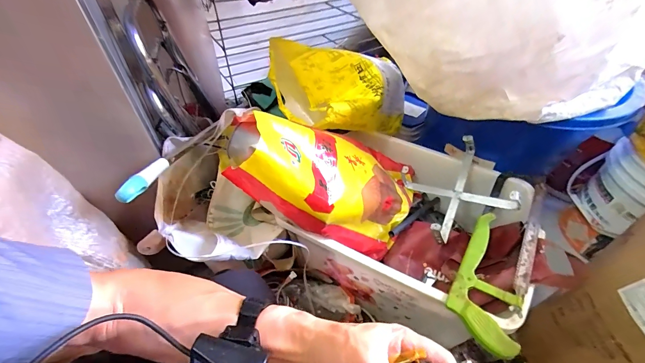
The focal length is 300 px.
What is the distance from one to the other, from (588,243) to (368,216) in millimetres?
711

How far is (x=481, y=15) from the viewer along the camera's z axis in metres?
0.543

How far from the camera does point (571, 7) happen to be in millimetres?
473

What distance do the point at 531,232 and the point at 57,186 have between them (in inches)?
33.43

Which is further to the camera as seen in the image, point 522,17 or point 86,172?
point 86,172

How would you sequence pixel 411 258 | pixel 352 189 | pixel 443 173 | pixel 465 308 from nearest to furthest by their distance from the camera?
pixel 465 308
pixel 352 189
pixel 411 258
pixel 443 173

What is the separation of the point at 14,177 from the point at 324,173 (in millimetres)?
438

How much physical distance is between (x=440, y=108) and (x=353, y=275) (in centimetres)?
41.6

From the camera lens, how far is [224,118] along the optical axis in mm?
697

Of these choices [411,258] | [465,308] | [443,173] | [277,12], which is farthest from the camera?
[277,12]

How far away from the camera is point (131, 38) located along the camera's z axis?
1.972 ft

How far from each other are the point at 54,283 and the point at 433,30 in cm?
69.1

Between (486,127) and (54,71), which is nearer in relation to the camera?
(54,71)

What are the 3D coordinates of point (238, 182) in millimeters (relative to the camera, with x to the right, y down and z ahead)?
(-158, 2, 560)

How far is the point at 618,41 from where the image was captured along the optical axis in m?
0.469

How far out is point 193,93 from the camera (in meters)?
0.999

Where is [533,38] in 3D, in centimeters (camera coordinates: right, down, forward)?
(37.1, -25.3, 52.4)

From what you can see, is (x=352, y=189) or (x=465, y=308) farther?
(x=352, y=189)

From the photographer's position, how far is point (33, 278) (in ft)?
0.776

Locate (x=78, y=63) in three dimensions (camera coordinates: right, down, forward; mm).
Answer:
(-397, -193, 484)

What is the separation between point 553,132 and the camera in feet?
2.451

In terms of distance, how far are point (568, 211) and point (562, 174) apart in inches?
7.87

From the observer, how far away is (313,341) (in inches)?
11.43
